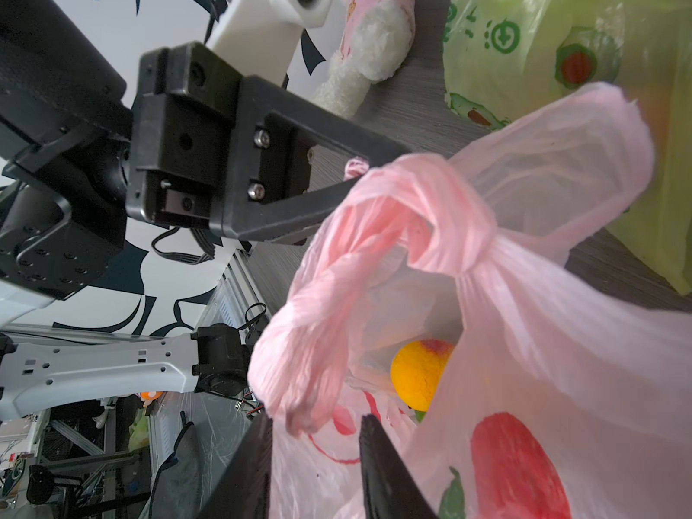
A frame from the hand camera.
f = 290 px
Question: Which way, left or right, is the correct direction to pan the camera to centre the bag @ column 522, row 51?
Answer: right

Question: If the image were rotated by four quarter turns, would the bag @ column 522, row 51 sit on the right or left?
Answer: right

